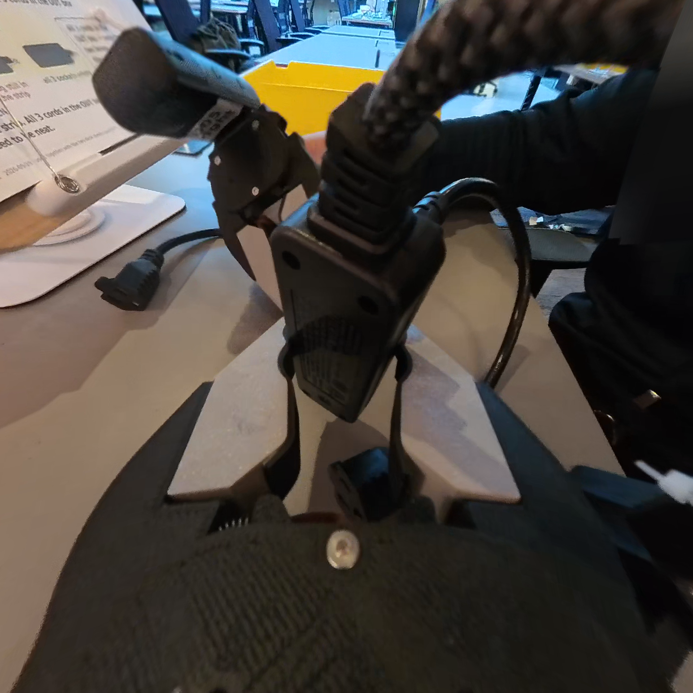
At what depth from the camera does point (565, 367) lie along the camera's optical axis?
232mm

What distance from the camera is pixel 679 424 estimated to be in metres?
0.236

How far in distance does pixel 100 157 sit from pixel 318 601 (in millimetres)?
299

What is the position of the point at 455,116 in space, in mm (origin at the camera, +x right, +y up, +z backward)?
(1010, 2139, -2698)

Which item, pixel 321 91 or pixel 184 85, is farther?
pixel 321 91

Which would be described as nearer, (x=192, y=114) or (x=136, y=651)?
(x=136, y=651)

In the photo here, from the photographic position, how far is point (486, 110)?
12.235 ft

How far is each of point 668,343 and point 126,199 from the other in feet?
1.947

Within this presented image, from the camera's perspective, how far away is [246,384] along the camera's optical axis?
0.091 m

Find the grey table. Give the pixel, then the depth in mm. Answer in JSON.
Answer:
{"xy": [94, 375], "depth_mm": 203}

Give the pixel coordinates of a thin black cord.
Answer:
(523, 270)

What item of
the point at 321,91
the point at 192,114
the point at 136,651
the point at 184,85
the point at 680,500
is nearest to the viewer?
the point at 136,651

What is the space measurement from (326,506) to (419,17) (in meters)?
6.053

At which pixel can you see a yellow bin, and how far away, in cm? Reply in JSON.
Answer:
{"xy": [311, 90], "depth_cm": 38.2}

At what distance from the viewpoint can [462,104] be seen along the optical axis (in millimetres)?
3326

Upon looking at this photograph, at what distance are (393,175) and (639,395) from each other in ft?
1.110

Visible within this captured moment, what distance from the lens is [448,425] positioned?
0.255 ft

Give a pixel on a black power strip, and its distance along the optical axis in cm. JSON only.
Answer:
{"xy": [348, 300], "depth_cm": 7.7}

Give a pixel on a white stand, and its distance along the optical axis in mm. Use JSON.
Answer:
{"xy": [108, 175], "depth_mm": 212}

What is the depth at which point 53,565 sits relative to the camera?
0.136 metres

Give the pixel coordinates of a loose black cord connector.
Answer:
(127, 277)

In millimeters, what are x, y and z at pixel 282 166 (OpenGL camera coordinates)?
(-44, 124, -200)

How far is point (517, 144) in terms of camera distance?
0.346m
